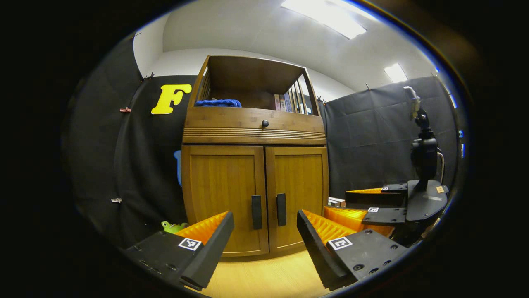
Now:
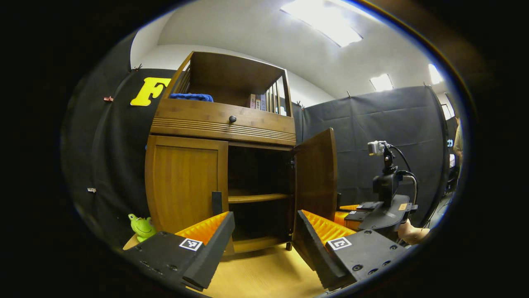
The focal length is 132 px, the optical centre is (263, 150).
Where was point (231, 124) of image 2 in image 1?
[263, 128]
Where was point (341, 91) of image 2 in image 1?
[358, 83]
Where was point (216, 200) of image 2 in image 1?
[256, 204]
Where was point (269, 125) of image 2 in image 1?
[299, 126]
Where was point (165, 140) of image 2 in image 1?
[199, 149]
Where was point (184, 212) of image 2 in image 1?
hidden
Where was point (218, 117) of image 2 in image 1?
[250, 122]
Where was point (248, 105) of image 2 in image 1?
[273, 106]
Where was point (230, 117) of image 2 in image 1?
[263, 122]
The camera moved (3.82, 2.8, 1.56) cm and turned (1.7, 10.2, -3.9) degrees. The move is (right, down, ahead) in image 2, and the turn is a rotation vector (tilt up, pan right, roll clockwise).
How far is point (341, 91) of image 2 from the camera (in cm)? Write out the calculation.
Match in image 1: (358, 83)
Lens distortion: too large to triangulate
Estimated depth: about 254.6 cm
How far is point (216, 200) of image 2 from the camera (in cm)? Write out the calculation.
Match in image 1: (256, 204)
Lens distortion: too large to triangulate
Estimated depth: about 36.1 cm
